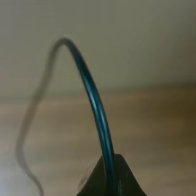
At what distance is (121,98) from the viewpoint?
0.65m

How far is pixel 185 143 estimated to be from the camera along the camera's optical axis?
52.8 centimetres

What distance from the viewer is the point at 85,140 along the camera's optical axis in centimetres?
54.7

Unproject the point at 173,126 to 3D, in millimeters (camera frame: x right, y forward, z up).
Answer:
(252, 569, -95)

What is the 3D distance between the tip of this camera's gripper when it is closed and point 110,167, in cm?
2.1

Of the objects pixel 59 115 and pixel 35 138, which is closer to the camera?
pixel 35 138

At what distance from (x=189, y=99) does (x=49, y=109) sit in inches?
20.35

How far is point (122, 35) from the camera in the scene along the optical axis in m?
0.50

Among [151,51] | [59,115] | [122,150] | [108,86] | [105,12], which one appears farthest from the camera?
[108,86]

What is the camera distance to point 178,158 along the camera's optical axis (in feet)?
1.63

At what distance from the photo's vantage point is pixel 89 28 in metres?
0.48

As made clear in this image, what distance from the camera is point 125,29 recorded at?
489 mm

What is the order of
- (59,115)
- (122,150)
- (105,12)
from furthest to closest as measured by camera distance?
(59,115) > (122,150) > (105,12)

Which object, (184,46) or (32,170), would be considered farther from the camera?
(184,46)

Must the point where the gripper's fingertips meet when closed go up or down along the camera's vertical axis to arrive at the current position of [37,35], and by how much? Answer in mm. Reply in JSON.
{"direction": "up", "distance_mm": 200}

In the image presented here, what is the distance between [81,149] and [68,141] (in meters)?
0.05

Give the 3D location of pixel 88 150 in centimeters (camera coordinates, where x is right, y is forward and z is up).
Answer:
(-2.5, 52.5, -15.5)

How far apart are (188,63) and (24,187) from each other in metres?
0.64

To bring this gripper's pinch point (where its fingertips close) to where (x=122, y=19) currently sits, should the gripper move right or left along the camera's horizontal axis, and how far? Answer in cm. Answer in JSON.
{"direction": "right", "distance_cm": 5.8}

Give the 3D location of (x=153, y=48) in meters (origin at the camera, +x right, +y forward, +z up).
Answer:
(0.178, 0.549, 0.157)

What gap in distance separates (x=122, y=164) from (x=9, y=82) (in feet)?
1.96

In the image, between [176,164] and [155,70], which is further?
[155,70]

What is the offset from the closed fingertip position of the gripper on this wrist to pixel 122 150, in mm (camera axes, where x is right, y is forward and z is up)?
(67, 427, -122)

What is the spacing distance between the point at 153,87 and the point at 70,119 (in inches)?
13.30

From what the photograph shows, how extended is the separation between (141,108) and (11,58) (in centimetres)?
44.2

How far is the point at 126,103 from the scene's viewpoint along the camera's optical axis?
638 millimetres

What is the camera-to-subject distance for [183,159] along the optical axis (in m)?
0.49
